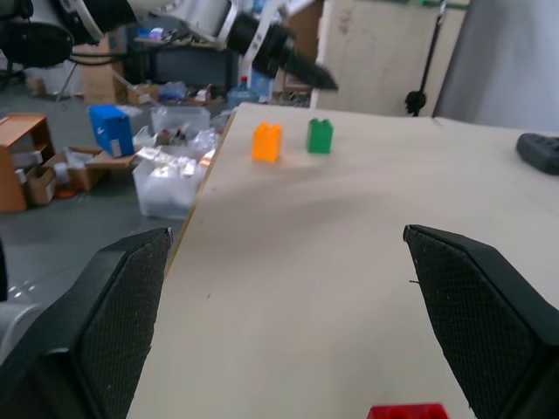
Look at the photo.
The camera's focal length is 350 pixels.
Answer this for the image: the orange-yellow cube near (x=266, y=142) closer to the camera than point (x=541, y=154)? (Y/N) Y
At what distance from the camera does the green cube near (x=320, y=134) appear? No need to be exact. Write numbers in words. forty-eight centimetres
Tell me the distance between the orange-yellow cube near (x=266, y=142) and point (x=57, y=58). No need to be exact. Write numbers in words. twenty-three centimetres
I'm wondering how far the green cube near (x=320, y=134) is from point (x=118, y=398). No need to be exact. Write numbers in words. forty-five centimetres
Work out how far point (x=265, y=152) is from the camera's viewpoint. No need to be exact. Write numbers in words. forty-five centimetres
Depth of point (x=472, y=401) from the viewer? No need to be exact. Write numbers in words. seven centimetres
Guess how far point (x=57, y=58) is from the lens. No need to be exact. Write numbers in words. thirty centimetres
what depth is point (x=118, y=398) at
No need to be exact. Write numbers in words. seven centimetres
